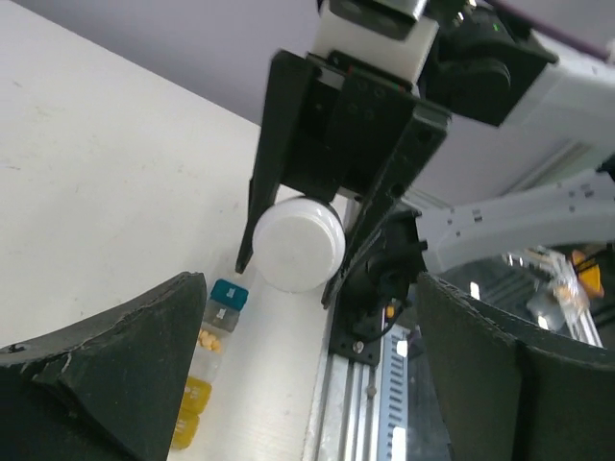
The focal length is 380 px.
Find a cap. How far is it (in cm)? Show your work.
Position in the image: (298, 242)
Edge pixels: (252, 259), (343, 229)
Apparent size = √((343 − 252)² + (259 − 229)²) = 96 px
True size ≈ 4.7 cm
Depth = focal length × true size ÷ apparent size = 380 × 4.7 ÷ 96 = 18.6 cm
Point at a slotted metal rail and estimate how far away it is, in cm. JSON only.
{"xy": [384, 384], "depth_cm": 47.4}
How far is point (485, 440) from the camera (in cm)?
8.7
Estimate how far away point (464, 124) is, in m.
0.654
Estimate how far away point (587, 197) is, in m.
0.366
